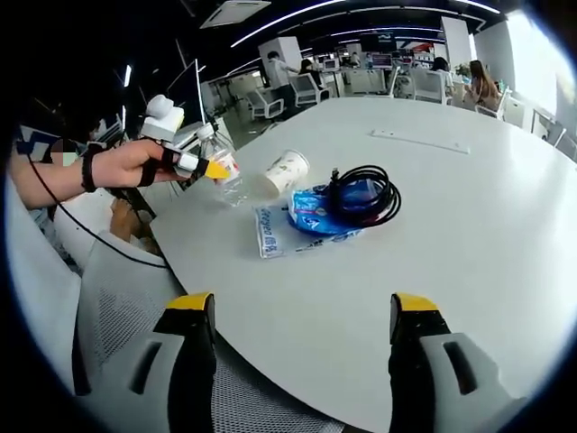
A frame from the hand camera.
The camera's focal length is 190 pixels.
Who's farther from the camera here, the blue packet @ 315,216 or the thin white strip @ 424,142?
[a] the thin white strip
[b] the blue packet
[a] the thin white strip
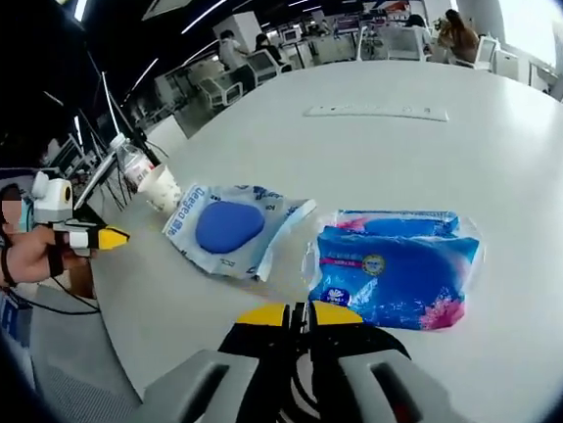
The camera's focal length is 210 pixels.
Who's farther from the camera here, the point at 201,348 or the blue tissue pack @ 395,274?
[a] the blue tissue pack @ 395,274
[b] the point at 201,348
[b] the point at 201,348
